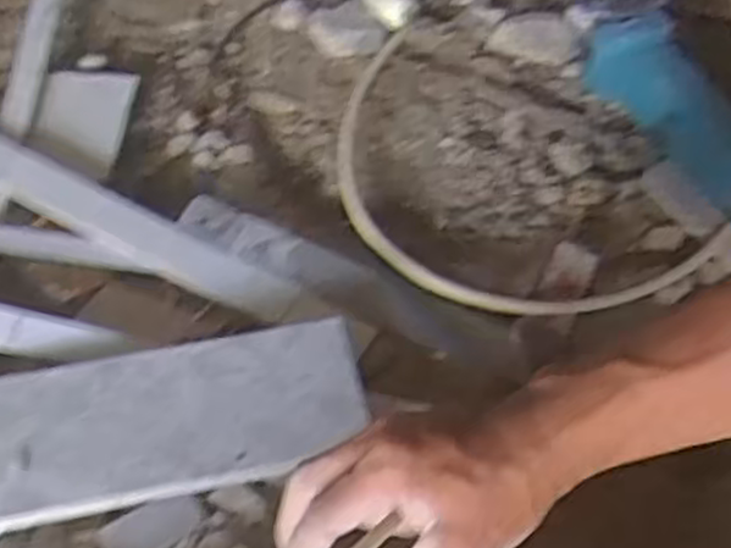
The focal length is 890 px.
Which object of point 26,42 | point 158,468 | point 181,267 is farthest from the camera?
point 26,42

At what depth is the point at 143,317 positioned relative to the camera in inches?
26.53

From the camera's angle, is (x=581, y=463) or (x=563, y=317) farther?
(x=563, y=317)

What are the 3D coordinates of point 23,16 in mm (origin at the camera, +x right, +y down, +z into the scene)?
(-339, -253, 877)

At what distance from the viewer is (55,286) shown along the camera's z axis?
684 millimetres

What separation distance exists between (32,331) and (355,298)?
0.234 metres

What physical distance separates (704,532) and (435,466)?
29.1 centimetres

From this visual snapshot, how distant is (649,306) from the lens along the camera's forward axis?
0.676m

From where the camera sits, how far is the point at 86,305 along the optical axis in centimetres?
68.2

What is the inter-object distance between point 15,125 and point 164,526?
41.8 centimetres

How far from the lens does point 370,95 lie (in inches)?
32.49

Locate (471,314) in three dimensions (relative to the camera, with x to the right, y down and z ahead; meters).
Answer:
(0.077, 0.031, 0.661)

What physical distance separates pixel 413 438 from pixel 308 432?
7.13 inches

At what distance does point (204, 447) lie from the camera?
1.820 feet

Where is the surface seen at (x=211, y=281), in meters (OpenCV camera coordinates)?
(-0.117, 0.006, 0.666)

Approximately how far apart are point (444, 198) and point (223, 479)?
0.324m

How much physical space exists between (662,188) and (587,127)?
3.55 inches

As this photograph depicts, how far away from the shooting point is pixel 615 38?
790 millimetres

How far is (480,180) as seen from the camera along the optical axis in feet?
2.545

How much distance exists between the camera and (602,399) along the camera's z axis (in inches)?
15.73

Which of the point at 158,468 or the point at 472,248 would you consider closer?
the point at 158,468

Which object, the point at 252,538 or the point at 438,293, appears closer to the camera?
the point at 252,538

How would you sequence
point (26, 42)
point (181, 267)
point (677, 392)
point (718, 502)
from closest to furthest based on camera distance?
point (677, 392)
point (718, 502)
point (181, 267)
point (26, 42)
